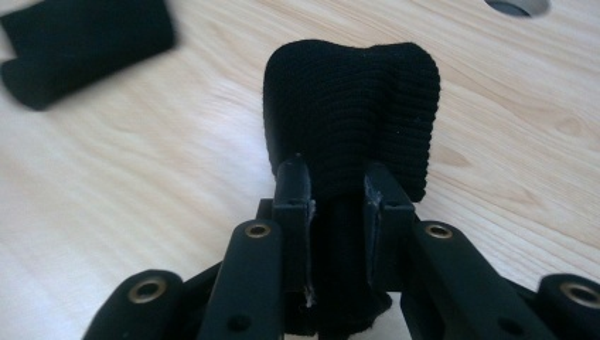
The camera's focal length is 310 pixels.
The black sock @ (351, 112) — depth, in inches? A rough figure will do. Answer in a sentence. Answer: The camera is 4 in from the black sock @ (351, 112).
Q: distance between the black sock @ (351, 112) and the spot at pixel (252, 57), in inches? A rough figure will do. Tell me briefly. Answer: Just about 5 in.
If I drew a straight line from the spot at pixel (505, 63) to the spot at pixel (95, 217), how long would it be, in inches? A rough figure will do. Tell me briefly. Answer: 10 in
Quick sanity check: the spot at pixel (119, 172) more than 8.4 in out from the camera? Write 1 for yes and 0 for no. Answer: 0
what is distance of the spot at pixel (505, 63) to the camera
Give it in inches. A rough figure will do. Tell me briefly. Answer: 8 in.
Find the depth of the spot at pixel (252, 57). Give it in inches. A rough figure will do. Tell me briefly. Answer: 8 in or so.
